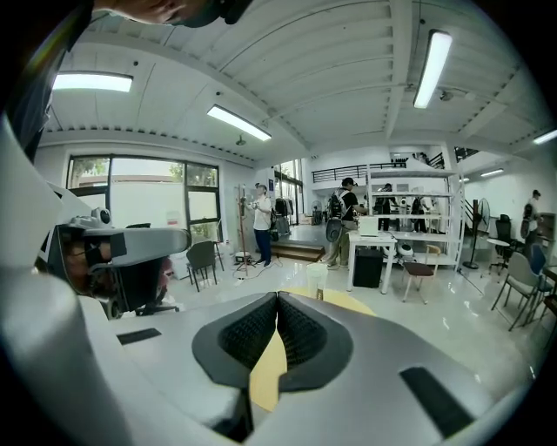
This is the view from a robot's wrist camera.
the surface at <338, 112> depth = 176.5 centimeters.
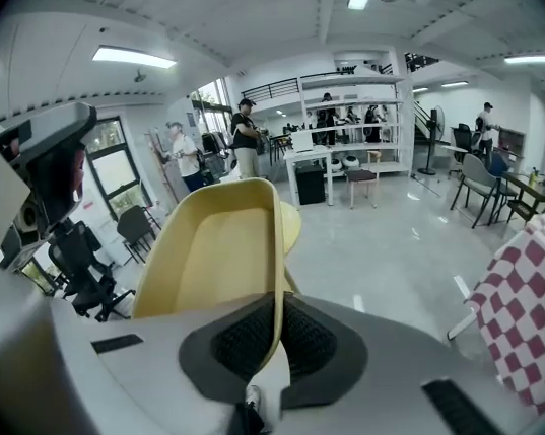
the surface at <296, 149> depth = 192.0 centimeters.
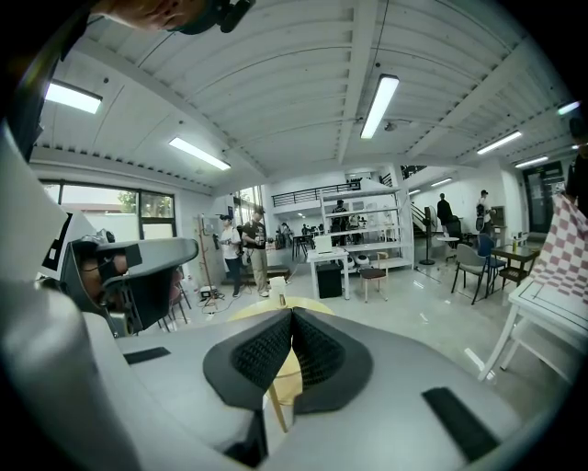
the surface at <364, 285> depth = 235.6 centimeters.
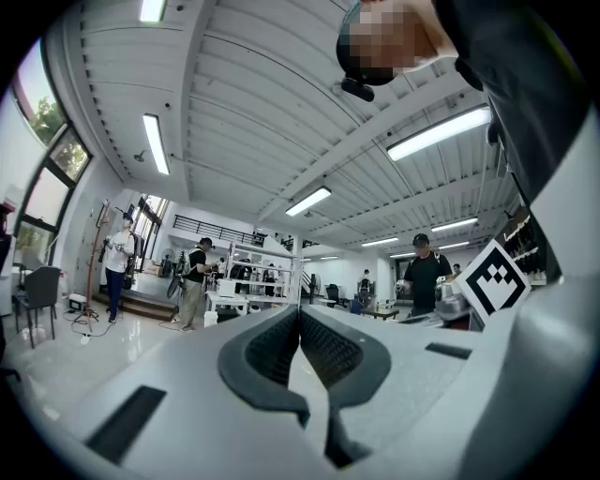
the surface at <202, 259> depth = 222.7 centimeters.
